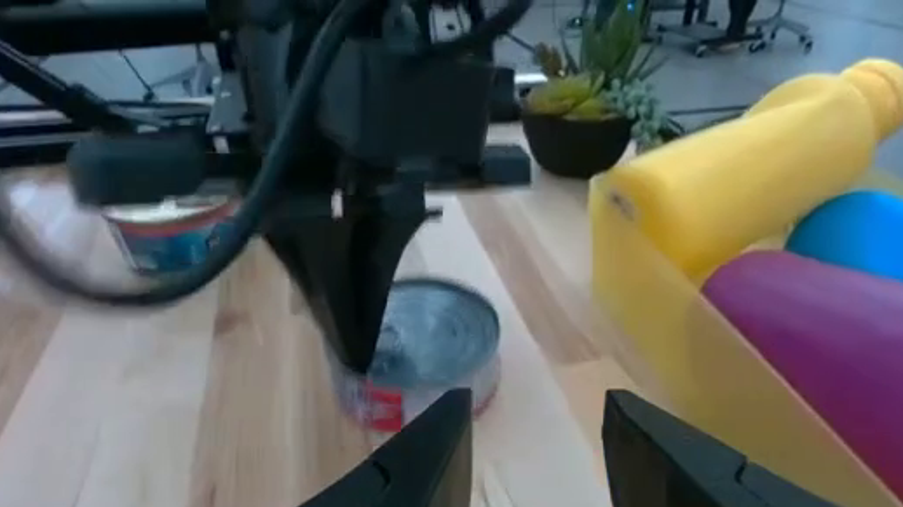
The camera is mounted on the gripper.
Say how far the tool tip is from the bottle @ column 712, row 192. No need to be exact.
My estimate: 209mm.

